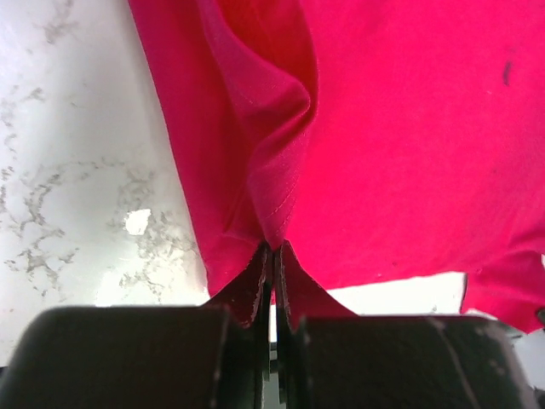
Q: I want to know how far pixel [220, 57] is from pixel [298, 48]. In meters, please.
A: About 0.034 meters, straight-line.
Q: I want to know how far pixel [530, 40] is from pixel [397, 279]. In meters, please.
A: About 0.190 meters, straight-line.
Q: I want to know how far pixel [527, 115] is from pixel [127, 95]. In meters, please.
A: About 0.266 meters, straight-line.
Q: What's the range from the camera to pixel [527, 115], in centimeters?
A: Estimated at 23.9 centimeters.
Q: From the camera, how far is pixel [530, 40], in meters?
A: 0.202 meters.
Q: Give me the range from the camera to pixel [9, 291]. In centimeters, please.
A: Depth: 12.9 centimeters.
